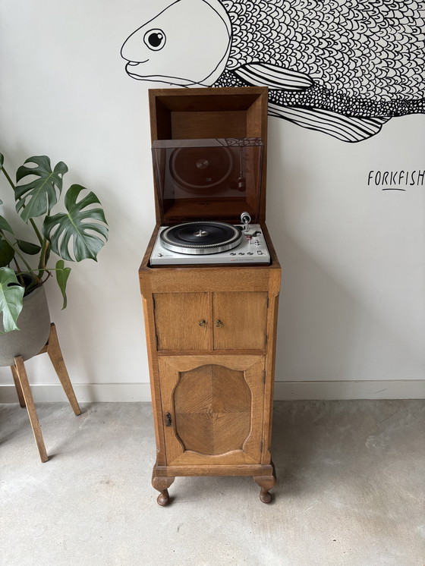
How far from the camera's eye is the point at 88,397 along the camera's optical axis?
199 cm

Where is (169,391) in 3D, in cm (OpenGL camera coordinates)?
(-14, -34, -136)

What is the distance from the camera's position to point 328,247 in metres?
1.70

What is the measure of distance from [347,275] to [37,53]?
4.62 feet

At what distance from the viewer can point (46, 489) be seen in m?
1.56

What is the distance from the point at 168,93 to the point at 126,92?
0.18 meters

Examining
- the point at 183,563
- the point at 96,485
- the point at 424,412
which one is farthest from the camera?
the point at 424,412

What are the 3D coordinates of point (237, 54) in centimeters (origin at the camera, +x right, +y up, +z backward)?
(8, 78, -146)

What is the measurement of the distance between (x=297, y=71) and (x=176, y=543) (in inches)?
63.4

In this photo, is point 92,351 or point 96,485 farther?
point 92,351

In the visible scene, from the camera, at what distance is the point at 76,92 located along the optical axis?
151 cm

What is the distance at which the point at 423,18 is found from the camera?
1.41 m

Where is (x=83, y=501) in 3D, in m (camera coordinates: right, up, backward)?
(-0.46, -0.77, -1.51)

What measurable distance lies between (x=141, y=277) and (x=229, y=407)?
0.52 m

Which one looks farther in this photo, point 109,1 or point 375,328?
point 375,328

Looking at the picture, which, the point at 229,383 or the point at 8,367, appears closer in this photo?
the point at 229,383

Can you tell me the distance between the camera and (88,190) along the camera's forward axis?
1640 mm

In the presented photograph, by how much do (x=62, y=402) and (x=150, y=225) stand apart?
0.96 metres

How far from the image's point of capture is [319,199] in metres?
1.63

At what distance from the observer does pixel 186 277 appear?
119cm

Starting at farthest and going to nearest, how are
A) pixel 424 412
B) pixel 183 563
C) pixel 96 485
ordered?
pixel 424 412 → pixel 96 485 → pixel 183 563

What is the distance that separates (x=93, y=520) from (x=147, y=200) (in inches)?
44.9

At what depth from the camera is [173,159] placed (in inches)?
57.1
